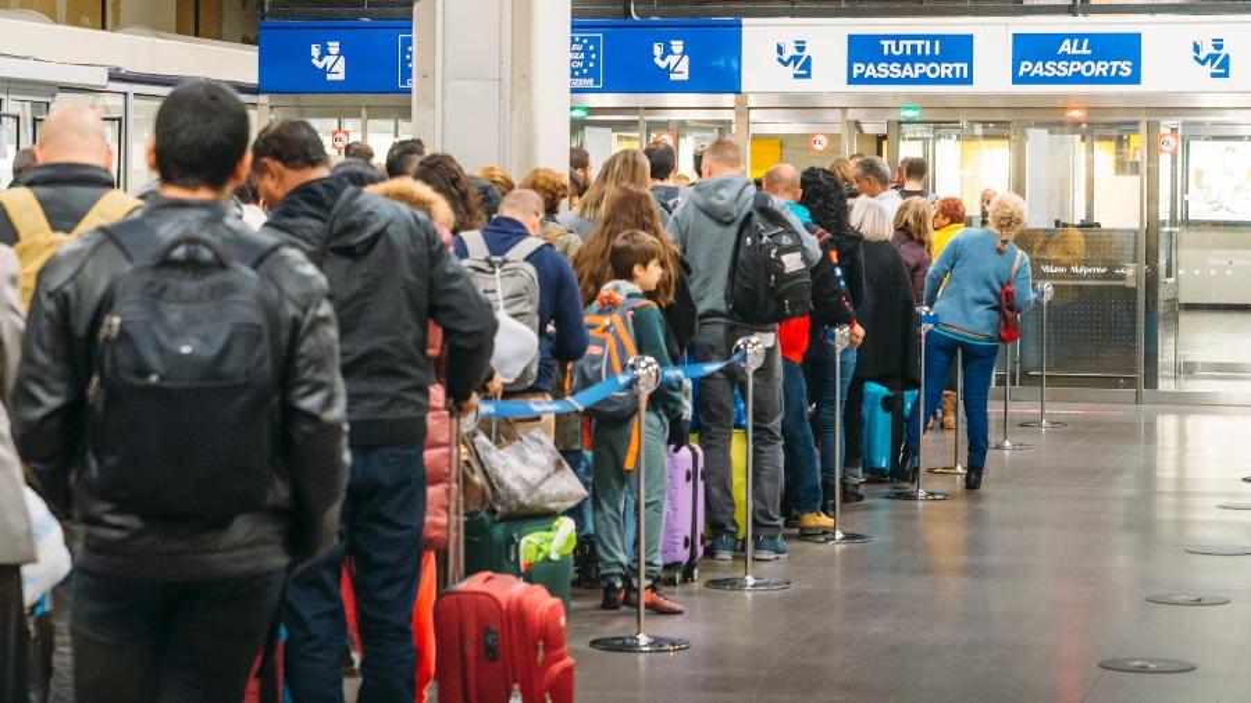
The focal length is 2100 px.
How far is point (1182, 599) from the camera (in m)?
8.562
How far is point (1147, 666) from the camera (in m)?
7.184
